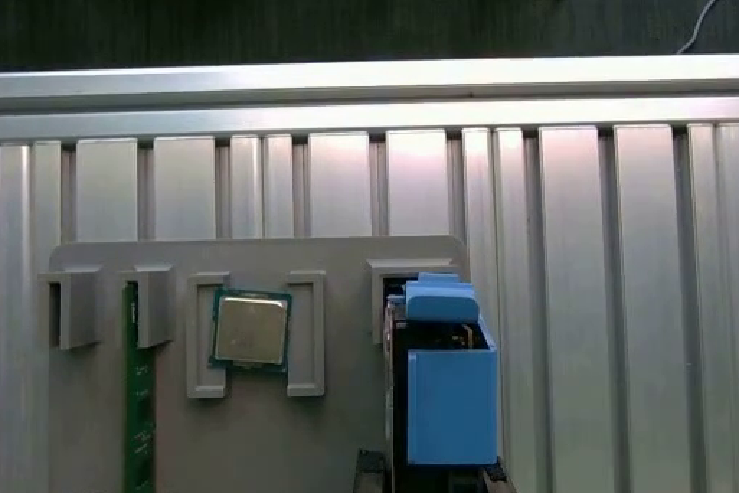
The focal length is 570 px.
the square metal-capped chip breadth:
3 cm
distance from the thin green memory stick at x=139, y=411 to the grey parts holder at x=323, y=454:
9 cm
